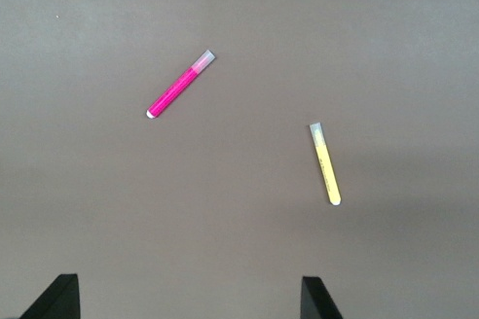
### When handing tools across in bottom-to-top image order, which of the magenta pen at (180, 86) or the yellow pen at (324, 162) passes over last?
The magenta pen

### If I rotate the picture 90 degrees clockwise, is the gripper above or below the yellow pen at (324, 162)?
Above

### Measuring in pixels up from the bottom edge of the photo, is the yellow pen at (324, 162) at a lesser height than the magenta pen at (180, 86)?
Yes

